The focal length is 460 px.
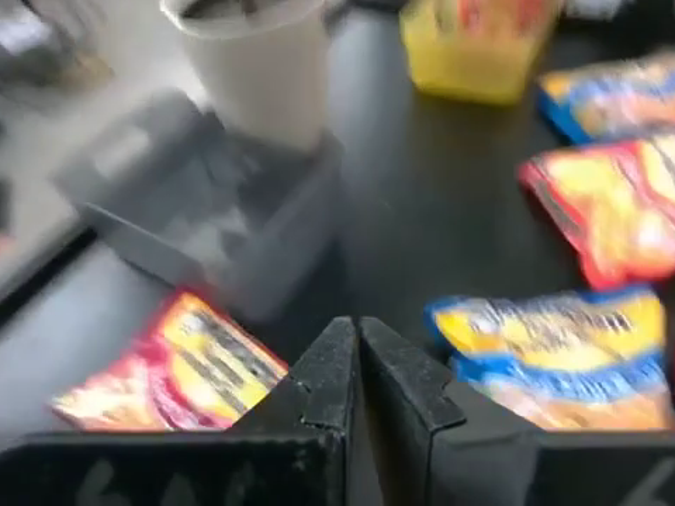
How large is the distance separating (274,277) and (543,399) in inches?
6.77

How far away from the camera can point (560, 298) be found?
11.35 inches

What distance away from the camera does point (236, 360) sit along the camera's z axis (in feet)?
0.876

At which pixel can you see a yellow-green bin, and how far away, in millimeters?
[478, 41], 429 millimeters

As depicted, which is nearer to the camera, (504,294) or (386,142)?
(504,294)

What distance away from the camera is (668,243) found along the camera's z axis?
0.938 ft

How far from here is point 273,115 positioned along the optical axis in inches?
15.62

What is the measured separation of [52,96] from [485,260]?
283.4 centimetres

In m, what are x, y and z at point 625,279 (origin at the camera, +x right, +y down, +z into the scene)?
(0.176, 0.016, 0.286)

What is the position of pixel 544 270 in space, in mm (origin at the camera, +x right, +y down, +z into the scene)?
(147, 13, 329)

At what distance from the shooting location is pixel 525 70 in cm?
44.7

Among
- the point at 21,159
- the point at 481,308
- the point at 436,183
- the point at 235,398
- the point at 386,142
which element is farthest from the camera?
the point at 21,159

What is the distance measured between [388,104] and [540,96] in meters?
0.148

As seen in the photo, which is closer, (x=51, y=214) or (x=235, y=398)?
(x=235, y=398)

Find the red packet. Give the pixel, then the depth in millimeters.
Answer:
[177,373], 256 millimeters

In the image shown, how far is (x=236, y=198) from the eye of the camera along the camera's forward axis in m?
0.414

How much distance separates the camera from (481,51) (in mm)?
435

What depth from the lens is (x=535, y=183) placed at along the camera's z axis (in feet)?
1.202

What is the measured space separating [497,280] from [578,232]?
63mm
